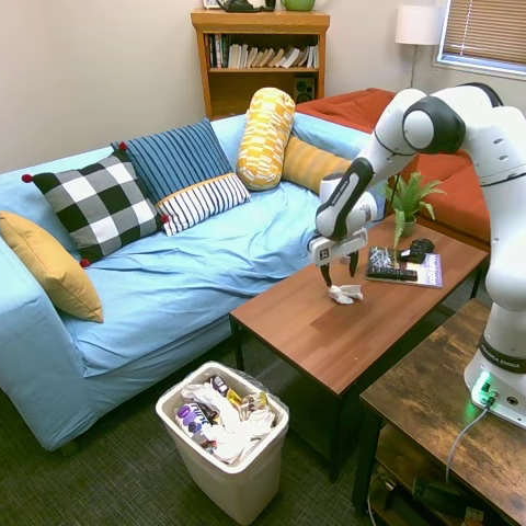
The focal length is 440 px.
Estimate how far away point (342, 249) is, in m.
1.294
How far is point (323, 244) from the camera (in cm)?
124.8
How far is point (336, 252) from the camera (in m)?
1.288
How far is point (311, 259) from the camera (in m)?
1.259
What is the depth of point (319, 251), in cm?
124.9
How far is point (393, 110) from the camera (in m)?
0.884
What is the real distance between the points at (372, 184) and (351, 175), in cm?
5.1
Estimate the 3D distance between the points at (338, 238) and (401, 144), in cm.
29.2
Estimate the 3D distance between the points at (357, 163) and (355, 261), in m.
0.443
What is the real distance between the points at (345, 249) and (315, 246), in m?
0.111
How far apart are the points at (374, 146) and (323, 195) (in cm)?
26.7
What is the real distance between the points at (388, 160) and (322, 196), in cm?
28.4
